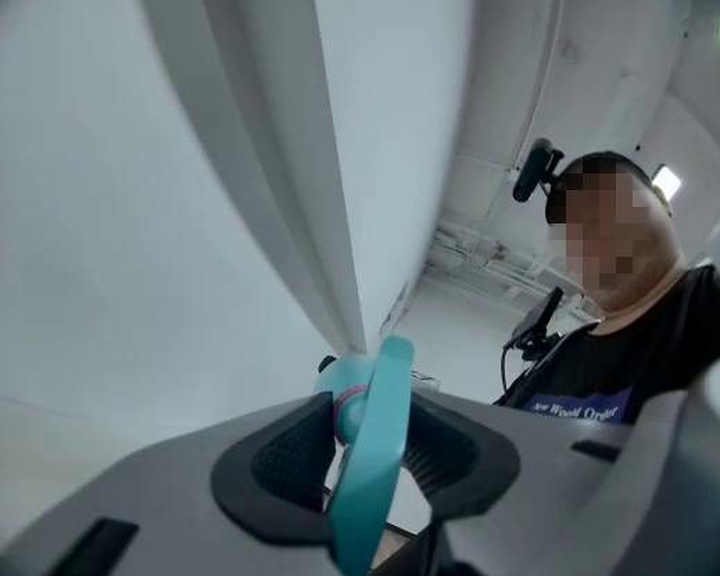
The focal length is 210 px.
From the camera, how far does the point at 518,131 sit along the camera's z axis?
1.106m

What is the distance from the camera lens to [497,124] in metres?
1.162

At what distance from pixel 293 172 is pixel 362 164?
163mm

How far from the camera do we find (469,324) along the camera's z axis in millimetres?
2570

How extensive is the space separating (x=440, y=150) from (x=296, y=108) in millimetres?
988

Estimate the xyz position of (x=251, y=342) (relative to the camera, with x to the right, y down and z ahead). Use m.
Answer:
(-0.335, 0.169, 0.597)

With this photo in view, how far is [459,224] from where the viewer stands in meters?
2.108

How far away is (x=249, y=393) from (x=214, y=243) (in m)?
0.593

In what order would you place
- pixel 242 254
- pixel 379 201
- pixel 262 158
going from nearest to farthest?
1. pixel 262 158
2. pixel 242 254
3. pixel 379 201

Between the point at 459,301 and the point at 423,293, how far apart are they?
0.521 m

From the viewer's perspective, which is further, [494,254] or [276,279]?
[494,254]

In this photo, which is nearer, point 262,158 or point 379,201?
point 262,158

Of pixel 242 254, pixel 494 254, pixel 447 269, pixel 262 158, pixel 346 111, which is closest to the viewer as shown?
pixel 346 111

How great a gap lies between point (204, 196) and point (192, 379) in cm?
44.7

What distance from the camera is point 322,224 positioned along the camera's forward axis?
1.777ft

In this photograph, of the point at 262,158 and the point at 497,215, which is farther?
the point at 497,215

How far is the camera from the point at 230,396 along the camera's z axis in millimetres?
594

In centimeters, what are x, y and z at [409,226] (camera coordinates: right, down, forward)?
(26.6, -32.5, 107.0)

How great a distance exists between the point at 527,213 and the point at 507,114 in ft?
3.282

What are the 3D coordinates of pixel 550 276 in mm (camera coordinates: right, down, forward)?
(2286, -121, 2003)

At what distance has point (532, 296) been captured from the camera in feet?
8.519

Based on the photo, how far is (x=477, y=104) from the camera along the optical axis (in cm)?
112.5

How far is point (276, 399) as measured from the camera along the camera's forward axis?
91.2cm
